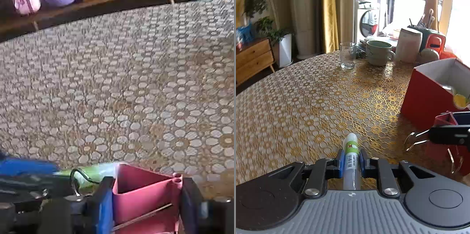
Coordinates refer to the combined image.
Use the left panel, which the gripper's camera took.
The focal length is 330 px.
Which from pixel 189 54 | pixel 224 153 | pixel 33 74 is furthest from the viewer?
pixel 33 74

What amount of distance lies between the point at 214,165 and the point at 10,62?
40.1 centimetres

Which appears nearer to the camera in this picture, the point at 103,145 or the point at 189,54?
the point at 103,145

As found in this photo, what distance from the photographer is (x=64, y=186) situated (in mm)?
210

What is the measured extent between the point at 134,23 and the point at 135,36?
0.169ft

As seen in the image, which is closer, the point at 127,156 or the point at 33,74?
the point at 127,156

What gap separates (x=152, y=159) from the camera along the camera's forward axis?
322 millimetres

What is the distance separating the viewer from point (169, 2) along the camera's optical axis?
5.540 feet

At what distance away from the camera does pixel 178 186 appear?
5.20 inches

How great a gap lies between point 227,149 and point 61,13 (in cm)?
162.9

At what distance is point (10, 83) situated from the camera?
0.502 metres

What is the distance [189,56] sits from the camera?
17.59 inches

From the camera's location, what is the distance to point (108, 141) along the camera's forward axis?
13.96 inches

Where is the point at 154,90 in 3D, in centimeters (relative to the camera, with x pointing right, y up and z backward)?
(4.5, 3.3, -40.7)

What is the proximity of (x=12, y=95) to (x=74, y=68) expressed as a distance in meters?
0.101

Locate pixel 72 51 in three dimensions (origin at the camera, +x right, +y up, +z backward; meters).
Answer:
(-0.074, 0.106, -0.532)

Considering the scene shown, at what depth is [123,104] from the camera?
0.398m

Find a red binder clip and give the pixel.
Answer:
(145, 217)
